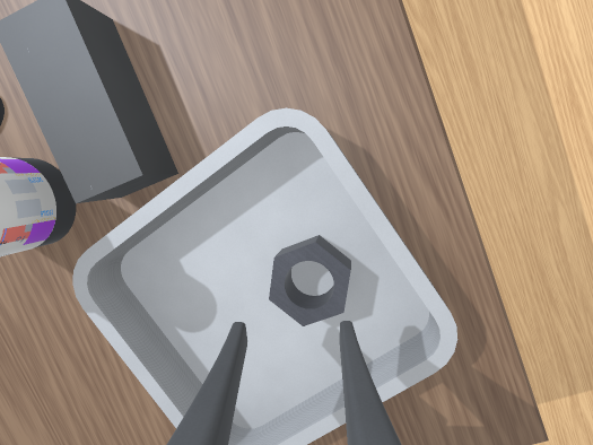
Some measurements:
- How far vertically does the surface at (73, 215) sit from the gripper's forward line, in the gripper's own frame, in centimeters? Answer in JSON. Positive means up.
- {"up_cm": 2}
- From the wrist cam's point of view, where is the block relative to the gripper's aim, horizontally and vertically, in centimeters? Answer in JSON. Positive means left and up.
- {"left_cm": 9, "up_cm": 9}
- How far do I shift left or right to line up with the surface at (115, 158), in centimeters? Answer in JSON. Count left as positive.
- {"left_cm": 8}
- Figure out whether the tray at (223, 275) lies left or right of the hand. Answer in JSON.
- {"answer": "left"}
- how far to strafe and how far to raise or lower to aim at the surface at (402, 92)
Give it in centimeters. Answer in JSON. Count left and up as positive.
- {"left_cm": -5, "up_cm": 9}
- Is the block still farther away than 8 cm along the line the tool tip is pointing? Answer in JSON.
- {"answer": false}
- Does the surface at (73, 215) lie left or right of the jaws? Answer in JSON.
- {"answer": "left"}
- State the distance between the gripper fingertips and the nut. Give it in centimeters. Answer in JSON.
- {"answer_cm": 3}
